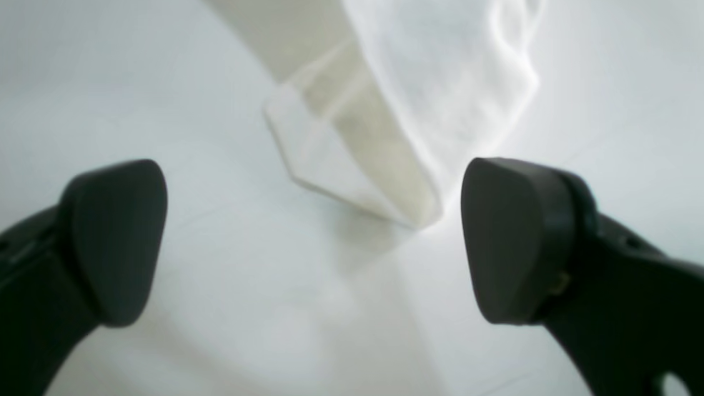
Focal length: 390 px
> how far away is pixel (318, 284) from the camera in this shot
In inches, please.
6 in
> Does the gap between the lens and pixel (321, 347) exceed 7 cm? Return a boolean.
True
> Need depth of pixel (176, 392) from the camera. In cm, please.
15 cm
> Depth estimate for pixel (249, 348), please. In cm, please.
15 cm
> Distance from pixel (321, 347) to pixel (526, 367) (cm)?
8 cm
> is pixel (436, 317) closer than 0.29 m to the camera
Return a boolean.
True
